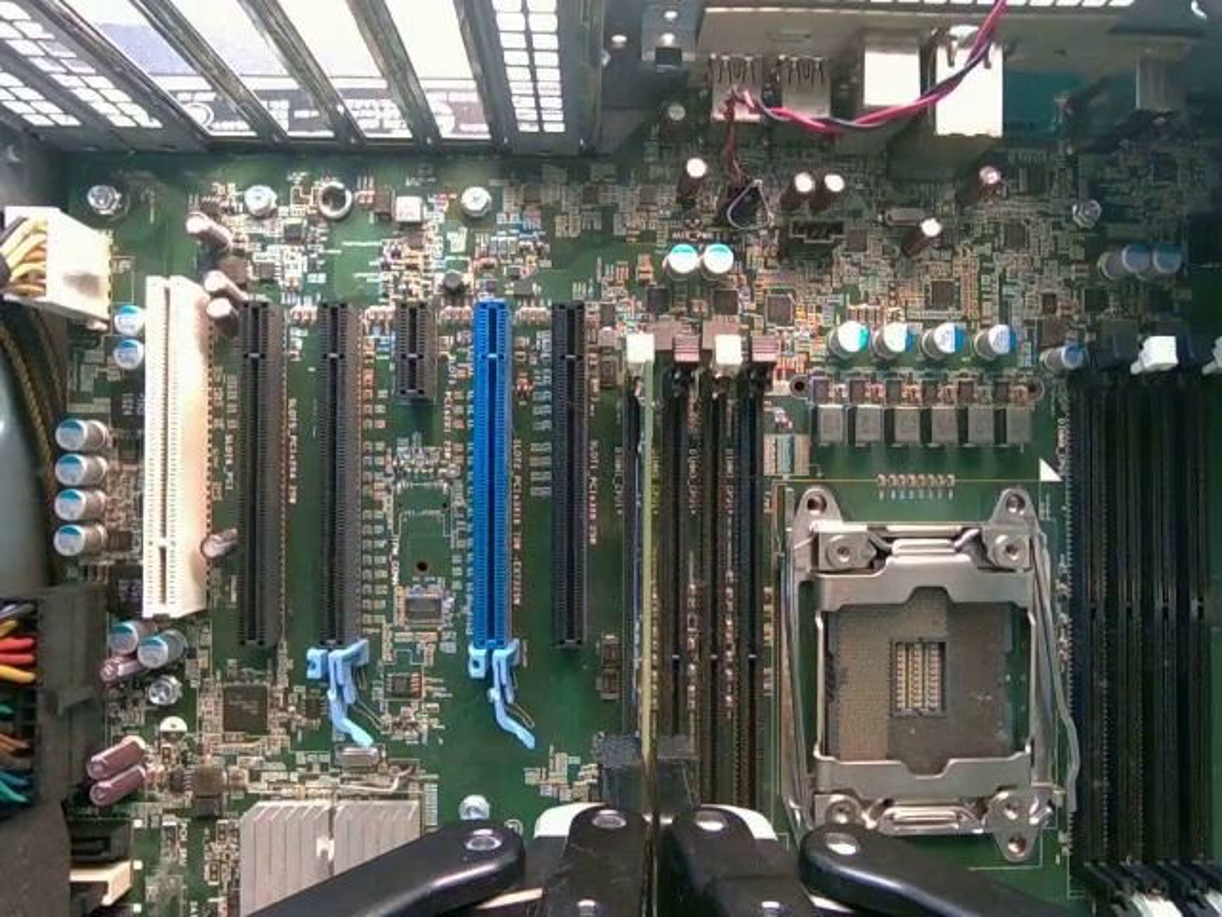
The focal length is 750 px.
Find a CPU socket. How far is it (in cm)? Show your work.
Location: (913, 673)
Endpoints: (920, 526), (920, 833)
Size in pixels = 833 - 526 = 307 px
True size ≈ 8.3 cm
Depth = focal length × true size / size in pixels = 750 × 8.3 / 307 = 20.3 cm
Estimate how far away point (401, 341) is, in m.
0.198
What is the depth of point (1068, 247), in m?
0.211
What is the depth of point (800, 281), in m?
0.208
